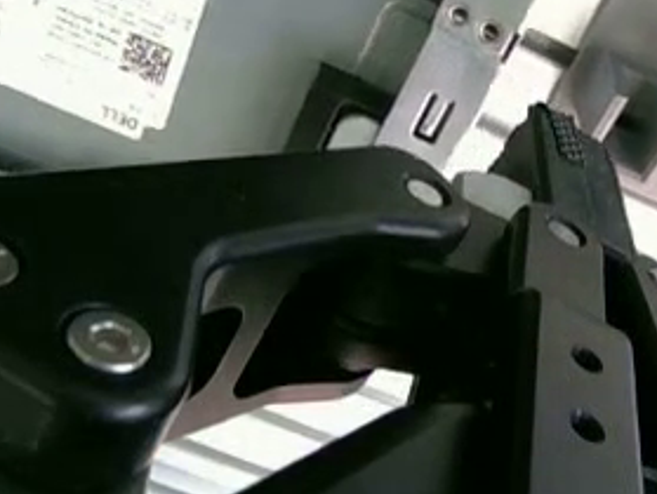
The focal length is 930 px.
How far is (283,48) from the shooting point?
0.676 ft

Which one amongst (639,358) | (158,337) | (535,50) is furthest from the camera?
(535,50)

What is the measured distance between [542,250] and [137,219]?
0.157 ft

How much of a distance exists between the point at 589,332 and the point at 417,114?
106mm

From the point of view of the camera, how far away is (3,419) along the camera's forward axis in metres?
0.07

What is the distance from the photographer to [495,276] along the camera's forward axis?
11.2cm

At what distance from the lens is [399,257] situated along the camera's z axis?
0.11 metres

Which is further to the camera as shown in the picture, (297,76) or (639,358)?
(297,76)

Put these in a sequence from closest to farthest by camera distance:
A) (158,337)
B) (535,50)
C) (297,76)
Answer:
(158,337) → (297,76) → (535,50)

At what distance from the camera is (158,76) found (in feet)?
0.71

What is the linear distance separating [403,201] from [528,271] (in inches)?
0.67

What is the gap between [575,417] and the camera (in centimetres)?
8.3

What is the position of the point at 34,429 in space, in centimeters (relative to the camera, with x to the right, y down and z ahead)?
(-2.1, 1.3, 7.4)

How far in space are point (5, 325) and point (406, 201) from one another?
0.05m

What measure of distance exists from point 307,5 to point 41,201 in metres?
0.12

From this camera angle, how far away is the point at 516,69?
0.36 metres

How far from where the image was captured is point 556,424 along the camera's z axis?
0.262 ft

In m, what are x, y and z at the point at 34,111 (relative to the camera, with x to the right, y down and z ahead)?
(-0.066, -0.031, 0.226)

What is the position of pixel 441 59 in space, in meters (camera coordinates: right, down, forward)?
(0.023, -0.038, 0.187)

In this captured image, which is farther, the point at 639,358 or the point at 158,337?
the point at 639,358

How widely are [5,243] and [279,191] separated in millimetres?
30

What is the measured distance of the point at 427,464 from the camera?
8.1 centimetres
